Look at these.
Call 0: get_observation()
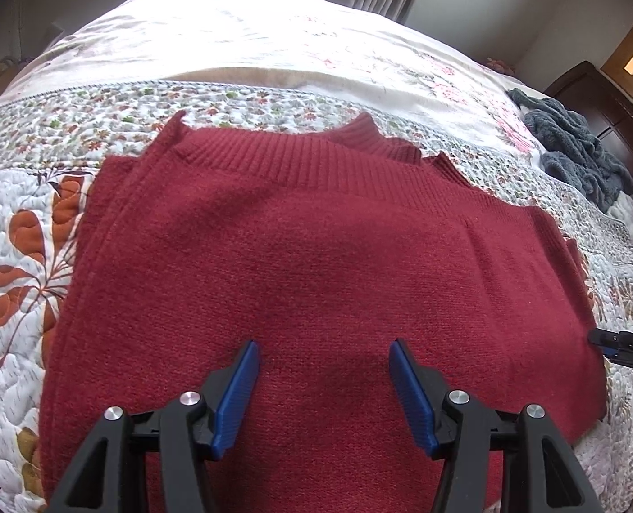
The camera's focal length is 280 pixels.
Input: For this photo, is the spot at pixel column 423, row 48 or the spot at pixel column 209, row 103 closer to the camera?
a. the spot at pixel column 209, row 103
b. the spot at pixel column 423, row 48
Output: a.
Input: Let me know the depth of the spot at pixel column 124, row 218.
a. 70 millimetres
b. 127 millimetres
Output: b.
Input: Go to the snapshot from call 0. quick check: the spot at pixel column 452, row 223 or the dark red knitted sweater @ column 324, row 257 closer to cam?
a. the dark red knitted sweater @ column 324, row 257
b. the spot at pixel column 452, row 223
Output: a.
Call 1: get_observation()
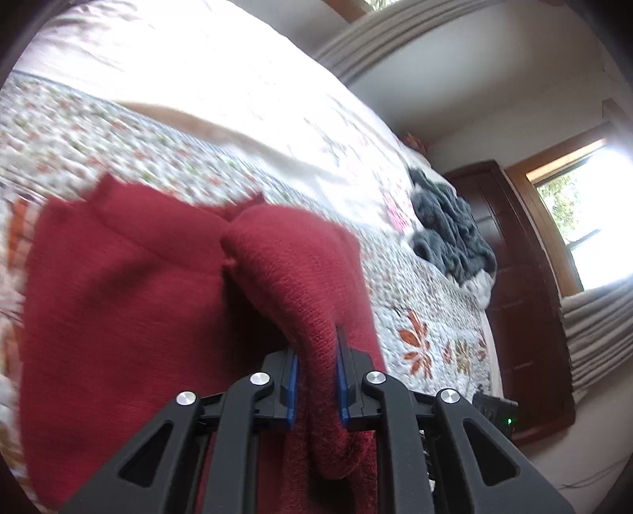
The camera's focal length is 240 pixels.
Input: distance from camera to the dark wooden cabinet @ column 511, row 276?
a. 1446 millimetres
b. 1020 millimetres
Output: b.
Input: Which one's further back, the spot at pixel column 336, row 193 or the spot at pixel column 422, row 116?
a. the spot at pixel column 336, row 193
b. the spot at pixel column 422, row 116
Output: b.
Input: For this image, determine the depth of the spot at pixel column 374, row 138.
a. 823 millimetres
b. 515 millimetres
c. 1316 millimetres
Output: a.
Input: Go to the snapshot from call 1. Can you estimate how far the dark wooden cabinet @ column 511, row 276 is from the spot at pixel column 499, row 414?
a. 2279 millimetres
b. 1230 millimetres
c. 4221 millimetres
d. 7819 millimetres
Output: b.
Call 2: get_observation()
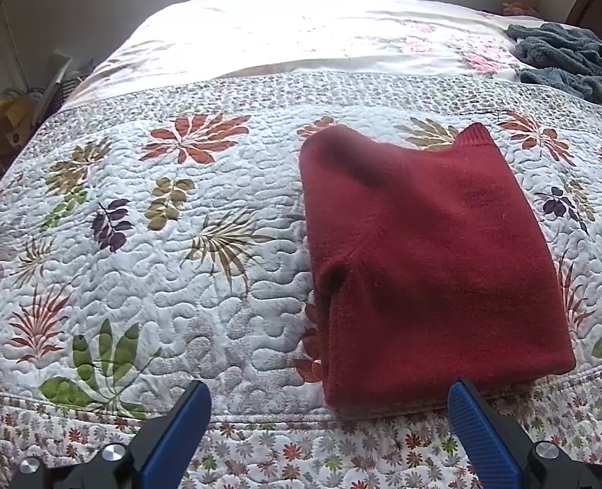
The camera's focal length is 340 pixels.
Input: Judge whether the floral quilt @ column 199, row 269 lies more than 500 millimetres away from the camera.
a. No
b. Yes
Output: a.
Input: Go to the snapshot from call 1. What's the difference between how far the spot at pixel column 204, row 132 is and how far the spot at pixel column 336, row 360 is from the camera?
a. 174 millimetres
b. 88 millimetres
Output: a.
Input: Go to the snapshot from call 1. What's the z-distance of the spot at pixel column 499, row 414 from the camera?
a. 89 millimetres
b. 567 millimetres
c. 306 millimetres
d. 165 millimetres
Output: d.
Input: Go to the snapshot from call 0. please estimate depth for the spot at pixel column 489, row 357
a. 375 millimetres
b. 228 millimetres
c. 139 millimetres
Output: c.
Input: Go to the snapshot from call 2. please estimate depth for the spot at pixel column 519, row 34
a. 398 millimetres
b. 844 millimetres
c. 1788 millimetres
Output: b.
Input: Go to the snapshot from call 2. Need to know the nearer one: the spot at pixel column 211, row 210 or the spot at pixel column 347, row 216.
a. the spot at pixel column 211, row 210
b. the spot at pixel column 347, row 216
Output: b.
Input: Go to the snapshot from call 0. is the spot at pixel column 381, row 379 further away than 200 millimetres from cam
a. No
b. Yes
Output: a.
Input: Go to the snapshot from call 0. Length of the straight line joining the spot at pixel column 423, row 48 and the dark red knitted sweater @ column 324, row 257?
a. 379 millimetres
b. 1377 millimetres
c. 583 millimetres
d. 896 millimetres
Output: d.
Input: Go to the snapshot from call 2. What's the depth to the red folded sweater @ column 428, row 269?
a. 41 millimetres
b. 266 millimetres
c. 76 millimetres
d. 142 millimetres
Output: b.
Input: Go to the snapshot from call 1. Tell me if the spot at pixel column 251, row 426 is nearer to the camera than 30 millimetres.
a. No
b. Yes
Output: a.
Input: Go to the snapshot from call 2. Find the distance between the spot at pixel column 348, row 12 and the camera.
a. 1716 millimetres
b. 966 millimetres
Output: b.
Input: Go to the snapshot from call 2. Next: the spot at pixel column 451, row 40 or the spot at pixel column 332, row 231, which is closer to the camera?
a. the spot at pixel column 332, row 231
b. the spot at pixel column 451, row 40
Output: a.
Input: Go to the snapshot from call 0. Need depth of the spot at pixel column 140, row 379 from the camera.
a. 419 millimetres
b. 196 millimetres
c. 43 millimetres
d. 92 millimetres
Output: d.
